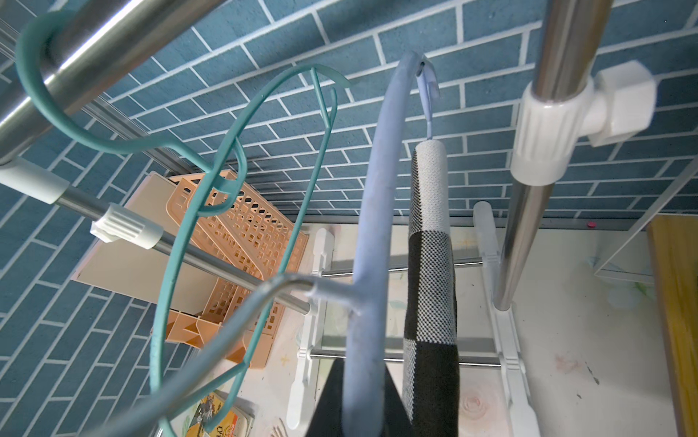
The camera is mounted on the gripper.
### Is it more than 30 in from the camera to the surface at x=96, y=246?
No

### Determine whether the surface at x=381, y=64 or the surface at x=574, y=359 is closer to the camera.
The surface at x=381, y=64

### What's the z-distance of the surface at x=74, y=356 from the camera? Roughly is fine.
20 in

### how far away is the surface at x=74, y=356 from the surface at x=284, y=63
Roughly is fine.
27 in

### the depth at the surface at x=338, y=141? Roughly is fine.
18 in

### What's the z-distance of the surface at x=253, y=182 from the camera? Roughly is fine.
26 in

